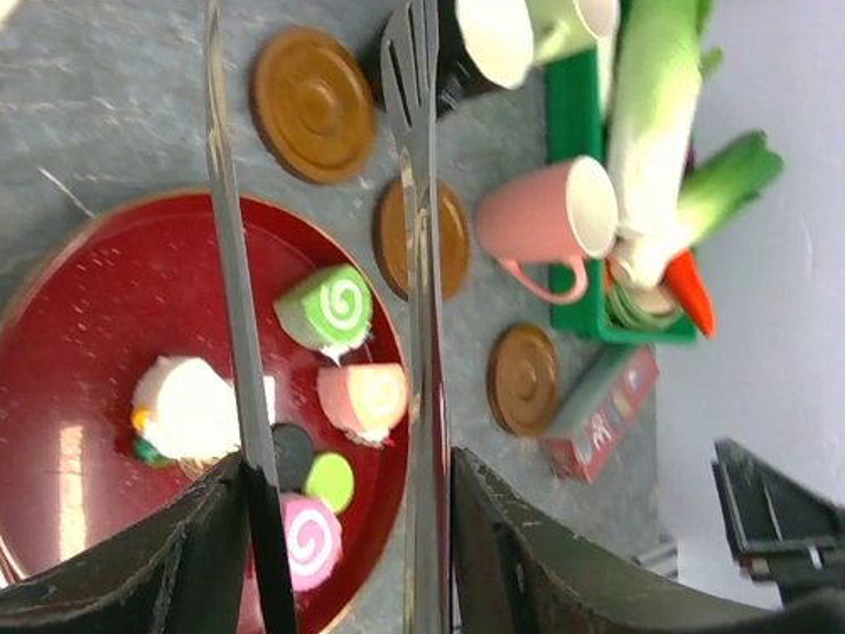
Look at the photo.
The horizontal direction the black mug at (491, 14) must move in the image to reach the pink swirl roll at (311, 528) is left.
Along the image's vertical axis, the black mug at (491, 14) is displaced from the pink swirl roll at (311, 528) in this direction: up.
